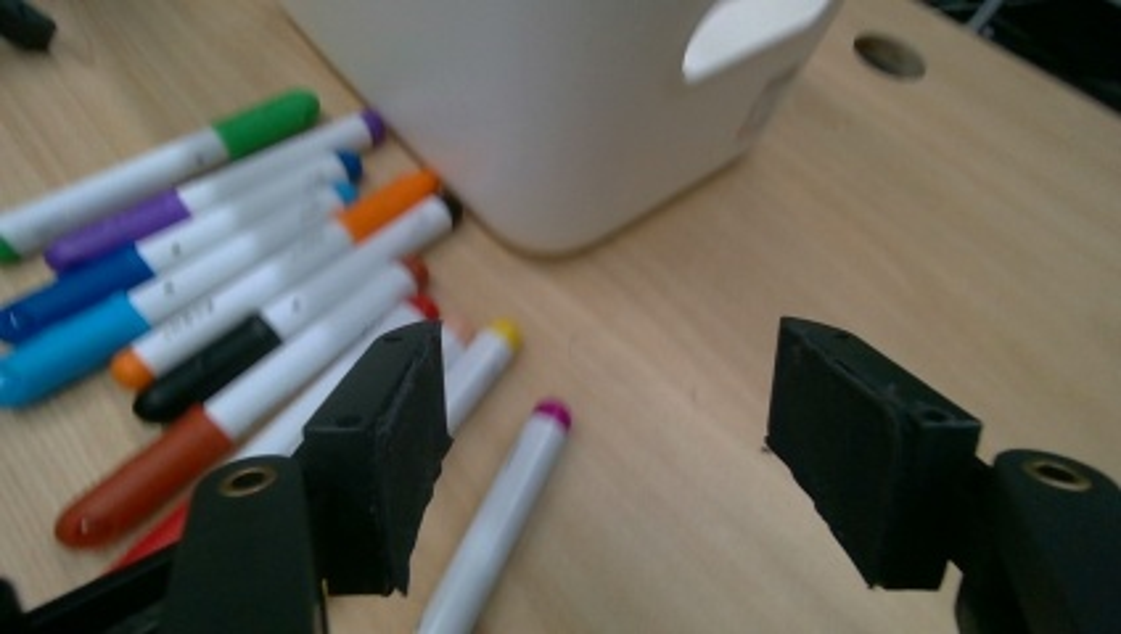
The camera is 0.20 metres above the table.
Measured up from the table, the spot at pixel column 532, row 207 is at 0.04 metres.
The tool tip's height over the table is 0.10 metres.
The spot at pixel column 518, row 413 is 0.00 metres above the table.
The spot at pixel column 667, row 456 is 0.00 metres above the table.
